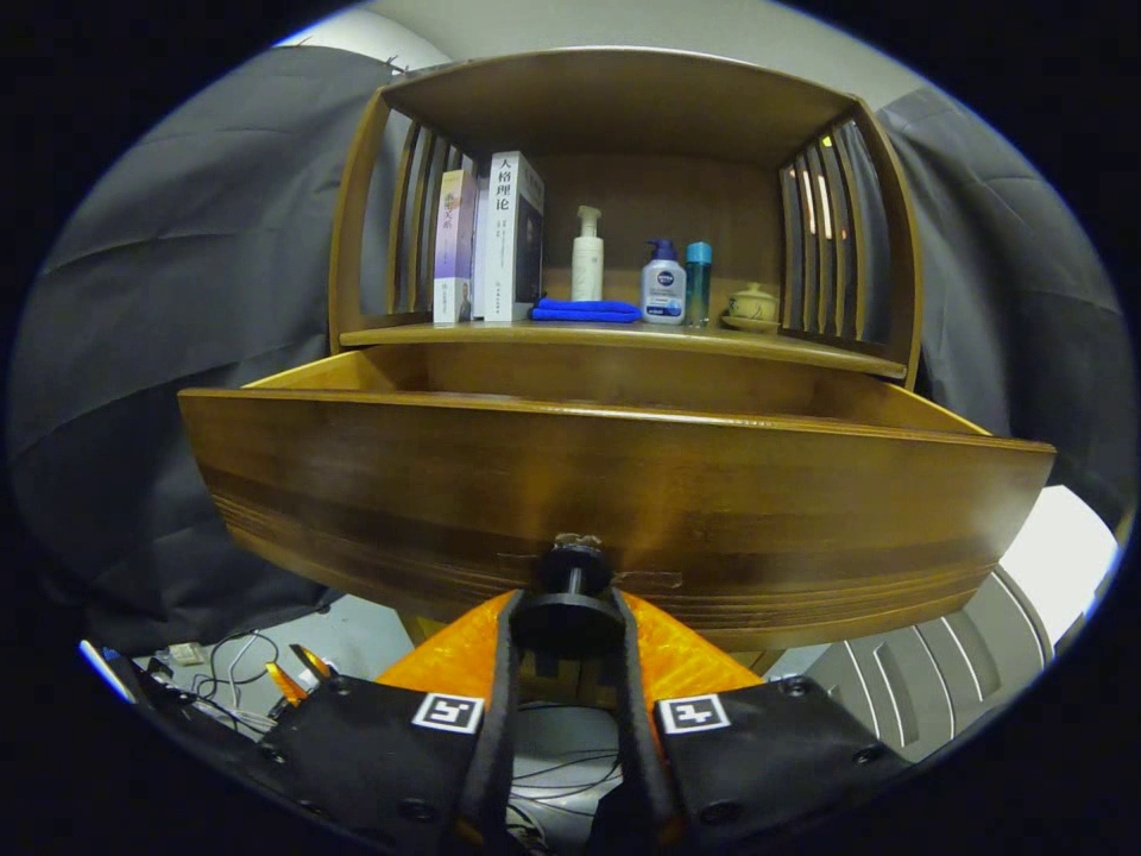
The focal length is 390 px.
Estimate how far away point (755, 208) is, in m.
0.474
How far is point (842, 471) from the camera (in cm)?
12.6
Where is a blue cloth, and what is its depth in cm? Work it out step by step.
Pixel: (585, 310)
Edge pixels: (530, 310), (640, 312)
Apparent size = √((640 − 530)² + (312 − 310)²) = 110 px
Actual size ≈ 13.2 cm
Distance from the camera = focal length × actual size / apparent size = 390 × 13.2 / 110 = 46.8 cm
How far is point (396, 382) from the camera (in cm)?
38.3
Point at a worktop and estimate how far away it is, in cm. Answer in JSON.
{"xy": [626, 339], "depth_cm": 28.3}
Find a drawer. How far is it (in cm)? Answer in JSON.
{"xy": [615, 498], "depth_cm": 13.9}
